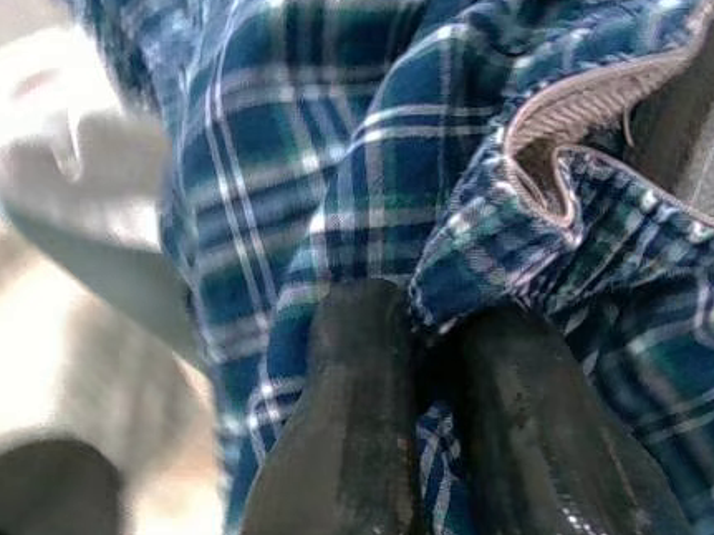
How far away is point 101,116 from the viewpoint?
0.699ft

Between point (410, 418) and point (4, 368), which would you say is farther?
point (4, 368)

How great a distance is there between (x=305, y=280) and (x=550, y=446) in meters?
0.057

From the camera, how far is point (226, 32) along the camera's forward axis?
14.9cm

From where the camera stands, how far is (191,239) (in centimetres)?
14.5

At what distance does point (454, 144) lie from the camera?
0.348ft

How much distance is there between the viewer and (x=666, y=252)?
0.313 ft

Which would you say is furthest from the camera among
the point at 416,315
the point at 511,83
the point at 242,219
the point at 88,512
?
the point at 88,512

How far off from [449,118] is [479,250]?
37mm

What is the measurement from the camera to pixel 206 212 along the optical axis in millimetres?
138

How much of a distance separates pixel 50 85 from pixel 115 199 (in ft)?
0.131

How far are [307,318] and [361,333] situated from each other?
0.032 m

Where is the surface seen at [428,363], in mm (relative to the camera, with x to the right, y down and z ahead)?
(9, 12, 84)

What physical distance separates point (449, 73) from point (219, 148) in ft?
0.173

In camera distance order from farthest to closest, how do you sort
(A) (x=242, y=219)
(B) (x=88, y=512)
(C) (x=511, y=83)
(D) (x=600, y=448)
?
(B) (x=88, y=512), (A) (x=242, y=219), (C) (x=511, y=83), (D) (x=600, y=448)

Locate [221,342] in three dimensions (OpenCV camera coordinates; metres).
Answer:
(-0.027, 0.015, 0.135)

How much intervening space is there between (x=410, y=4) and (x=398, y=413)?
0.098 m

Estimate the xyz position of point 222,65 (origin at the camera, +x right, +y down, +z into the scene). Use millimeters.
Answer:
(-28, -42, 142)

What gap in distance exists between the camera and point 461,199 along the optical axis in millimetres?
77

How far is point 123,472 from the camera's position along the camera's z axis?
2.818 ft

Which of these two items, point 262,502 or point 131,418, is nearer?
point 262,502

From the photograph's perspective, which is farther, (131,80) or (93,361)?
(93,361)

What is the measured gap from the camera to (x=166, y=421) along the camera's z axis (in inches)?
34.84
